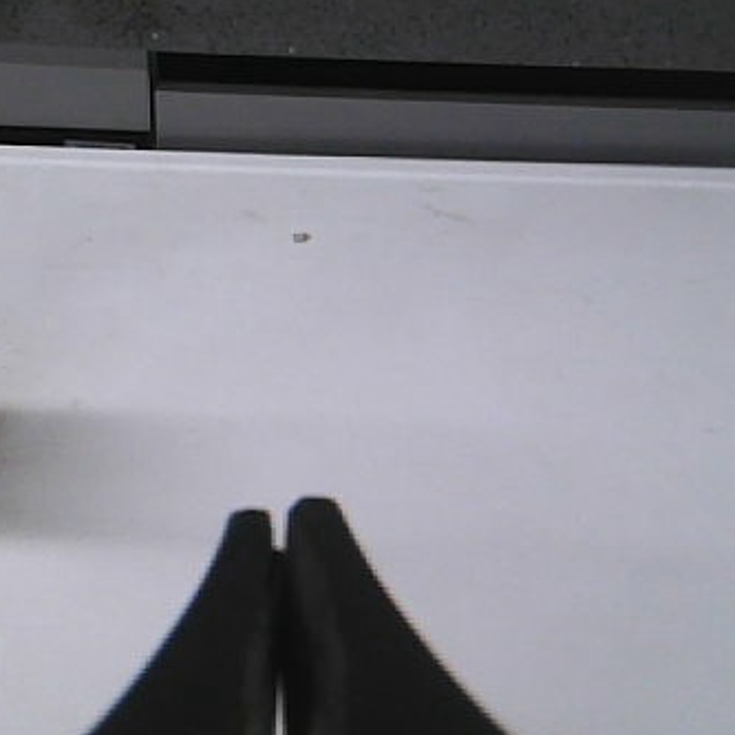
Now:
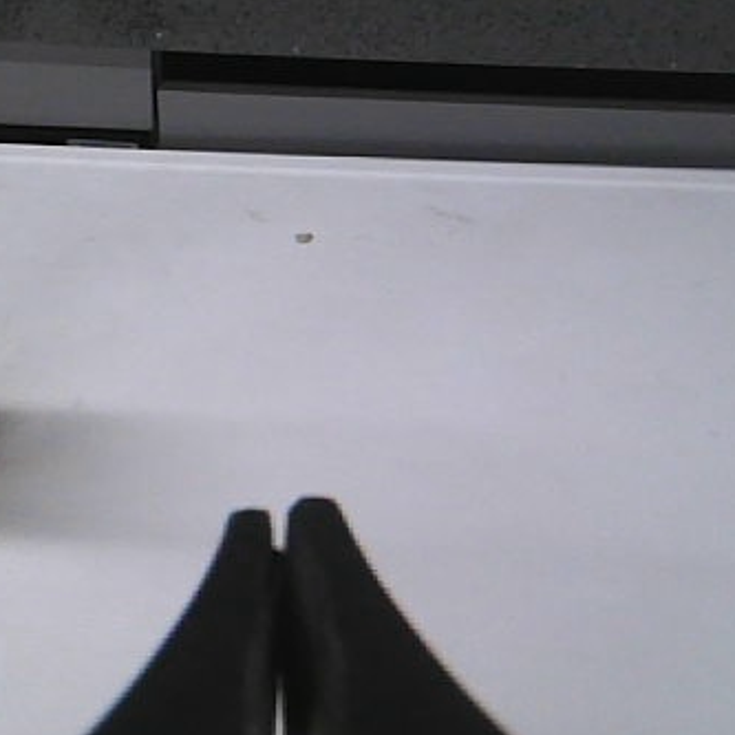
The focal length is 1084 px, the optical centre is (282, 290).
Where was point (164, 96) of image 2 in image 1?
[161, 96]
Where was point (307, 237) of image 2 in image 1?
[305, 236]
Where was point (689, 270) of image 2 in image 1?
[686, 267]
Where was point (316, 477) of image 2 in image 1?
[315, 476]
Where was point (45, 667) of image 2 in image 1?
[44, 666]
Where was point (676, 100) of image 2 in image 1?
[672, 98]
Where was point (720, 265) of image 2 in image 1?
[716, 263]
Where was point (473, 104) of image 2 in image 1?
[469, 103]
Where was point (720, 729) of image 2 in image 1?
[717, 724]
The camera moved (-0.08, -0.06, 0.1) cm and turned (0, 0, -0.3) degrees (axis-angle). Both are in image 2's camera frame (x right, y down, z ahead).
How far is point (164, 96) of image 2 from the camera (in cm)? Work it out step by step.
Match in image 1: (161, 96)
Lens distortion: small
Corrected for the turn = (161, 96) rotated by (0, 0, 0.3) degrees = (162, 95)
Shift in x = 162 - 164 = -2 px, too small to triangulate
Depth ≈ 57.9 cm
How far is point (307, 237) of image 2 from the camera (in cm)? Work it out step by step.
Match in image 1: (305, 236)
Lens distortion: small
Corrected for the turn = (305, 236) rotated by (0, 0, 0.3) degrees = (305, 236)
Shift in x = 305 - 307 = -2 px, too small to triangulate
Depth ≈ 50.8 cm
